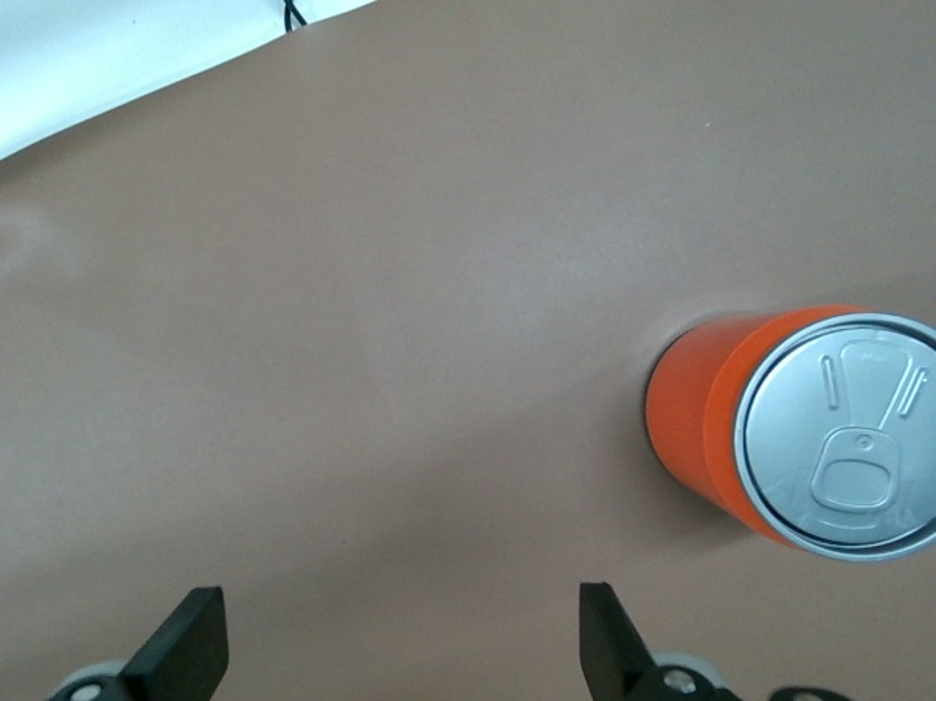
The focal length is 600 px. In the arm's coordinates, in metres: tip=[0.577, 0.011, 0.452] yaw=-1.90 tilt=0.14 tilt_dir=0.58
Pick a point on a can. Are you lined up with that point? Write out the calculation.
Can: pixel (792, 417)
Where the gripper would land: (477, 418)
Gap right in the image ≈ 0.219 m
Gap up in the image ≈ 0.021 m
Image right, in the arm's axes = (cos(yaw), sin(yaw)) = (cos(-1.90), sin(-1.90)) = (-0.323, -0.946)
Image up, in the arm's axes = (-sin(yaw), cos(yaw)) = (0.946, -0.323)
Move = gap right × image right + gap up × image up = 0.219 × (-0.323, -0.946) + 0.021 × (0.946, -0.323) = (-0.051, -0.214) m
Target = tip + move = (0.577, 0.011) + (-0.051, -0.214) = (0.526, -0.203) m
Distance to move = √((-0.051)² + (-0.214)²) = 0.220 m
Lined up (within 0.02 m)? 0.220 ≥ 0.02, so no
